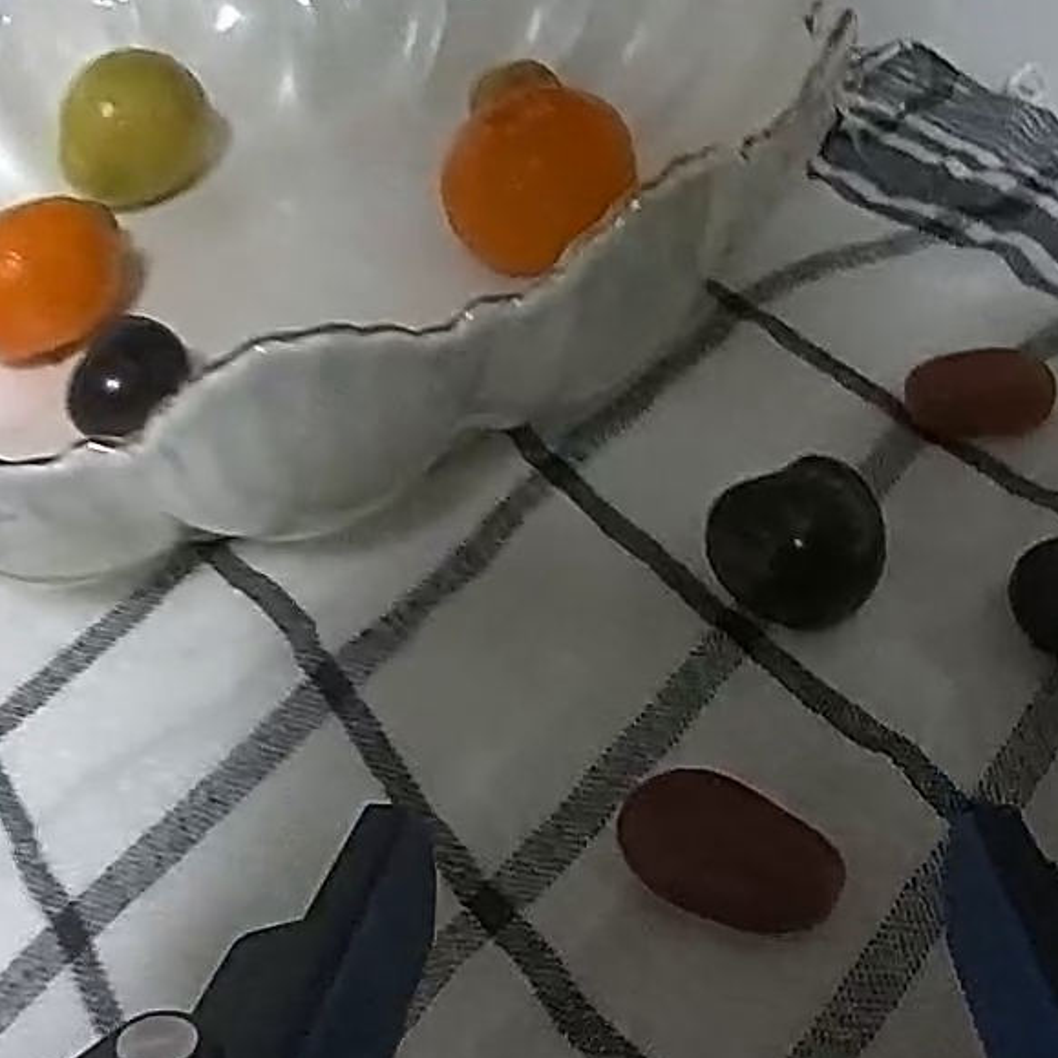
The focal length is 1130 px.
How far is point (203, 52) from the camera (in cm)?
31.6
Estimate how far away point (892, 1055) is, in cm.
13.5
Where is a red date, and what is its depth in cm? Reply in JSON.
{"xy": [730, 850], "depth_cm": 14.7}
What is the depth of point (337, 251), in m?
0.27
